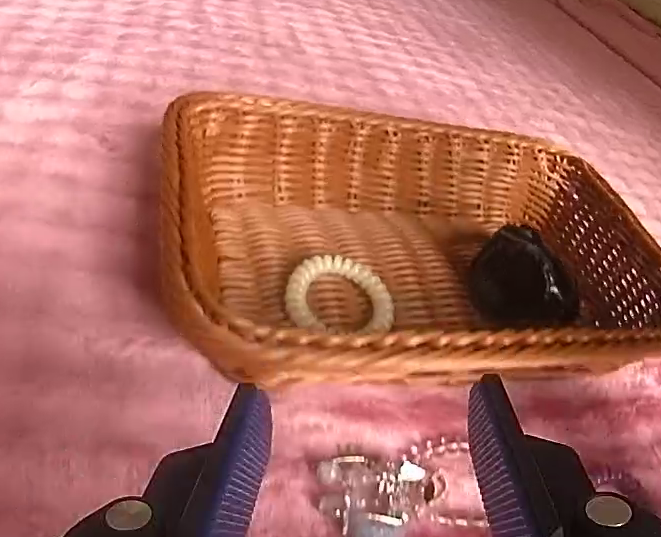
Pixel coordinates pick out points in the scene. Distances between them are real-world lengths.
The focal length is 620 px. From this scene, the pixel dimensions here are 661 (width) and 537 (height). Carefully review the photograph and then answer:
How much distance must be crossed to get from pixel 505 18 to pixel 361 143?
75.1 cm

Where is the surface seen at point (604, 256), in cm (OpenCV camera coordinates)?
(17.7, -0.7, 37.2)

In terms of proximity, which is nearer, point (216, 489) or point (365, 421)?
point (216, 489)

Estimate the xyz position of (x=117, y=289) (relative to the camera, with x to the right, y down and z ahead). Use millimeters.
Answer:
(-104, 11, 287)

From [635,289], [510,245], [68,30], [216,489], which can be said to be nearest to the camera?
[216,489]

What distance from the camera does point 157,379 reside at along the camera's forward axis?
0.256m

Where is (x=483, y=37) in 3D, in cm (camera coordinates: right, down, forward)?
(21.8, -33.3, 82.4)

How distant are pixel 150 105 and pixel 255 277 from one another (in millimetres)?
195

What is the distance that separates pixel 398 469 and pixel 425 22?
0.692 meters

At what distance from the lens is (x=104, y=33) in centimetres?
51.1

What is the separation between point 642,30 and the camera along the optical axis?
1217 mm

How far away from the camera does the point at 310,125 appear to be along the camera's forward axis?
14.15 inches

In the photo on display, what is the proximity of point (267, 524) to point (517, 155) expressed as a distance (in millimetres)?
302

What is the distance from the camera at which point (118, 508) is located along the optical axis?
81mm

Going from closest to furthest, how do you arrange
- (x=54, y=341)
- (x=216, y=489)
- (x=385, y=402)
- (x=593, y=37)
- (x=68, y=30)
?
(x=216, y=489) < (x=54, y=341) < (x=385, y=402) < (x=68, y=30) < (x=593, y=37)

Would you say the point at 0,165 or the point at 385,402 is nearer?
the point at 385,402

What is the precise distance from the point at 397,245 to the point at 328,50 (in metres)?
0.320

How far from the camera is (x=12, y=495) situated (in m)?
0.195

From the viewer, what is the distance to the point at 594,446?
289 mm

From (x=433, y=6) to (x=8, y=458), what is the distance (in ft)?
2.850

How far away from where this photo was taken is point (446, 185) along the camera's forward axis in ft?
1.305

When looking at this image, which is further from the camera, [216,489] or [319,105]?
[319,105]

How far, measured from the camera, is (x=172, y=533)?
3.09 inches
